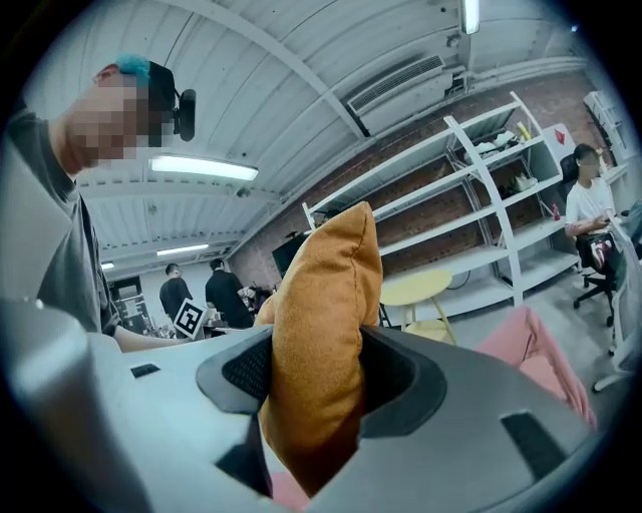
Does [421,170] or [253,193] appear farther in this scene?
[253,193]

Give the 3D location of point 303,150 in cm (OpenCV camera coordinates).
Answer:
(-26.3, -165.7, 214.7)

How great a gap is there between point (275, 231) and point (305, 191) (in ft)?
4.091

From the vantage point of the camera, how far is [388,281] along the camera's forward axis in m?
2.003

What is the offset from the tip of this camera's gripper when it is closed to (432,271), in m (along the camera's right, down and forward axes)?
(1.011, 0.097, 1.060)

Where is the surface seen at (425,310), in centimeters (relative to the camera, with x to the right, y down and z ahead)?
(127.2, 67.3, 155.0)

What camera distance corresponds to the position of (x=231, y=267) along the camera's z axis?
523.7 cm

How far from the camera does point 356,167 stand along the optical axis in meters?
2.191

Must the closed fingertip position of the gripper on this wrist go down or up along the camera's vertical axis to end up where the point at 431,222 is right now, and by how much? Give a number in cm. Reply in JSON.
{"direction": "up", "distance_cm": 47.0}

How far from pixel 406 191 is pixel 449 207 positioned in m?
0.615

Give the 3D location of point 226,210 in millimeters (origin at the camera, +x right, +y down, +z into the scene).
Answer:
(-2019, -936, 2909)

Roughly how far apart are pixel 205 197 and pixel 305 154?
1895mm

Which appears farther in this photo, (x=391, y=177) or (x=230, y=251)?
(x=230, y=251)

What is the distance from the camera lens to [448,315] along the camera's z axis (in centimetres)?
125.6

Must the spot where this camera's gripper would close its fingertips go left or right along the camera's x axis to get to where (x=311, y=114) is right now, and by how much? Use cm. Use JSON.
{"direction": "left", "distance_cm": 10.0}

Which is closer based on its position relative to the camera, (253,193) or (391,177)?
(391,177)

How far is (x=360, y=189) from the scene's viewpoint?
1.873 meters

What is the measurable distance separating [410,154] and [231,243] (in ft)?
16.828

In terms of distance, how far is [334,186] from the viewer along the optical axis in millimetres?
2461

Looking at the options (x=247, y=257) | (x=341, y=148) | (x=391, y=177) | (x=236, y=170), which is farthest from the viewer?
(x=247, y=257)

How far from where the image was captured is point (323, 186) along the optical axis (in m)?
2.581

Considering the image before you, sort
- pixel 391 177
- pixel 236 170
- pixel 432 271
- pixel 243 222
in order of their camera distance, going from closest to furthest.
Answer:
pixel 432 271, pixel 236 170, pixel 391 177, pixel 243 222

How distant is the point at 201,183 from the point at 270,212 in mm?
1618

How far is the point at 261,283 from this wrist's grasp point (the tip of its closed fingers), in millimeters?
4469

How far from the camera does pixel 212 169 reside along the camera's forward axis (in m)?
1.340

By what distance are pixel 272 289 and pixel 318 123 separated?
12.215 feet

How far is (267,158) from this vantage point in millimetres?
2030
